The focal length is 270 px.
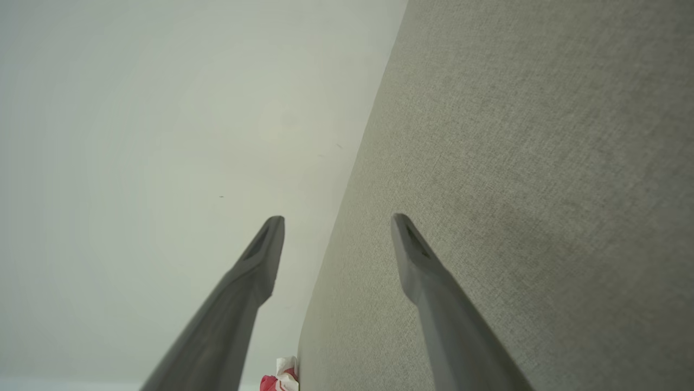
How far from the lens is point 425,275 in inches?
3.12

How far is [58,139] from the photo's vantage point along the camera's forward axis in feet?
1.720

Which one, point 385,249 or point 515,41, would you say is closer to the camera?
point 515,41

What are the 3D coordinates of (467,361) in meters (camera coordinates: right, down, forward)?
(0.026, 0.032, 0.058)

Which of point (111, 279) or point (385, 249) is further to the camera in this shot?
point (111, 279)

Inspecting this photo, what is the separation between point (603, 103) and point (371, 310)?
237 millimetres

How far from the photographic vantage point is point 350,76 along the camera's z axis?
537 millimetres

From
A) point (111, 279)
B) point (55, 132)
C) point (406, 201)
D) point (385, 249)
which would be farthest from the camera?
point (111, 279)

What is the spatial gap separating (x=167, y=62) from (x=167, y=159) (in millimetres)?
202

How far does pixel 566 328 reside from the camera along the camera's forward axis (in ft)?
0.372

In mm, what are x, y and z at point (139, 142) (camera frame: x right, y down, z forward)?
(-451, -162, 557)

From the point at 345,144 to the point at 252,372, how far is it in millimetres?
1043

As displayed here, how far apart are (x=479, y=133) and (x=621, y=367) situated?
5.32 inches

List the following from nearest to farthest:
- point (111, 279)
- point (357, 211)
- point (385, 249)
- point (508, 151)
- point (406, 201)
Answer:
point (508, 151), point (406, 201), point (385, 249), point (357, 211), point (111, 279)

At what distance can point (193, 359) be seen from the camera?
57mm

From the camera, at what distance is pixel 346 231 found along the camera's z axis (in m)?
0.398

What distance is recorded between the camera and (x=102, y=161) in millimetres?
566

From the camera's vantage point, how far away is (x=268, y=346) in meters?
1.025

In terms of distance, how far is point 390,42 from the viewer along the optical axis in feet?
1.666

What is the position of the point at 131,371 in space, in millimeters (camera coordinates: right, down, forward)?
(-833, 591, 972)

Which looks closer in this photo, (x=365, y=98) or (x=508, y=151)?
(x=508, y=151)

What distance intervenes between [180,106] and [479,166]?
593 mm
